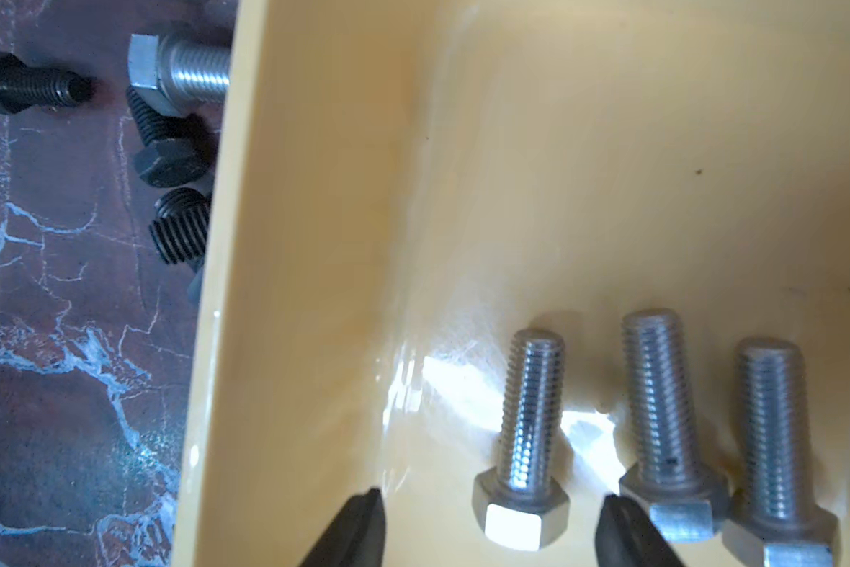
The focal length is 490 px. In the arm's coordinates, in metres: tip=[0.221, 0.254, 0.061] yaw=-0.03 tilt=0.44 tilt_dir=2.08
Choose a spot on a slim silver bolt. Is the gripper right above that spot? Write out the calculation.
Slim silver bolt: at (520, 501)
Where the gripper would land: (521, 428)
Error right in the picture ≈ 0.002 m
Error up in the picture ≈ -0.017 m
Picture right, in the arm's axes = (cos(yaw), sin(yaw)) = (cos(-0.03), sin(-0.03)) = (1.000, -0.030)
Picture up, in the arm's axes = (-sin(yaw), cos(yaw)) = (0.030, 1.000)
Move = error right × picture right + error up × picture up = 0.002 × (1.000, -0.030) + (-0.017) × (0.030, 1.000) = (0.001, -0.017) m
New position = tip + move = (0.221, 0.254) + (0.001, -0.017) = (0.222, 0.237) m
Length of the move = √(0.001² + (-0.017)²) = 0.017 m
Lined up (within 0.02 m)? 0.017 < 0.02, so yes
